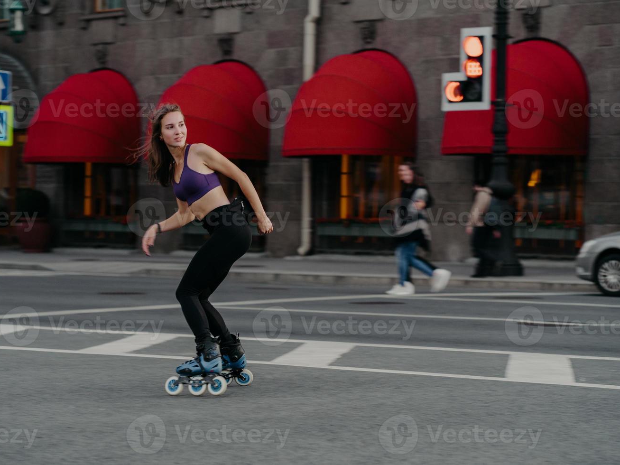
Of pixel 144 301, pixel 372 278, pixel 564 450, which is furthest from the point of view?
pixel 372 278

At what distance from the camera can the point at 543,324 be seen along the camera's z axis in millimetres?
10497

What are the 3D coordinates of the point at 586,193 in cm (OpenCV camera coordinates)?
(534, -75, 1934)

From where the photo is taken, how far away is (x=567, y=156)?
1962cm

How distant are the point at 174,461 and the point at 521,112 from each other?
1461 centimetres

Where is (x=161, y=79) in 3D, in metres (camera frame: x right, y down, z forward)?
(-3.62, -3.72, 24.34)

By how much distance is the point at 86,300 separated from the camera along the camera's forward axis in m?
13.2

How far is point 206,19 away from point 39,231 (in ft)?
21.9

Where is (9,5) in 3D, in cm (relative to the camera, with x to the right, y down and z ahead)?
(-654, -493, 2169)

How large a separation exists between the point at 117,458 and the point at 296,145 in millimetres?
15902

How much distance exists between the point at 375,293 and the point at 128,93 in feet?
39.7

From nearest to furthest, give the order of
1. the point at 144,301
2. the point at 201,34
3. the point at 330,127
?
the point at 144,301
the point at 330,127
the point at 201,34

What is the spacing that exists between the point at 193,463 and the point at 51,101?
20.4 meters

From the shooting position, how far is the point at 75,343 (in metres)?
8.93

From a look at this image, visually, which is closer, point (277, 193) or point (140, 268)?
point (140, 268)

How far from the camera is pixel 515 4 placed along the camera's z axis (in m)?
19.9

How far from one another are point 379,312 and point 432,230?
31.3 ft

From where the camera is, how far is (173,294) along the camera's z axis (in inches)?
555

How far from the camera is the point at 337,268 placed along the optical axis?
19.0 metres

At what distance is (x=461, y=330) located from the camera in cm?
1009

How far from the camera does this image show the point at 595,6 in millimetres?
19152

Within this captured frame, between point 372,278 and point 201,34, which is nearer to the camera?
point 372,278

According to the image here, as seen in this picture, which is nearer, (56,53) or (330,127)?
(330,127)
